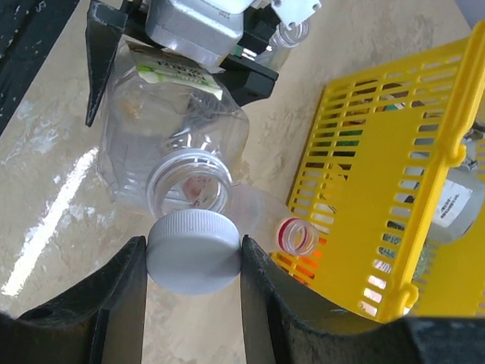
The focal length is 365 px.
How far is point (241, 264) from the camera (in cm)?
14.3
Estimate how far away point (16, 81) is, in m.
0.38
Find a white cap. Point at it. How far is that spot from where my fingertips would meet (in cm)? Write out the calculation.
Where the fingertips would meet: pixel (193, 246), depth ≈ 14.9 cm
White cap: pixel (192, 251), depth ≈ 14.0 cm
Ahead = object depth - fingertip depth = 14.0 - 14.9 = -0.9 cm
Right of the fingertips ≈ -0.1 cm
Down from the fingertips ≈ 0.1 cm
Total distance = sqrt(ahead^2 + right^2 + down^2) = sqrt((-0.9)^2 + (-0.1)^2 + 0.1^2) = 0.9 cm
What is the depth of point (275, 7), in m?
0.17
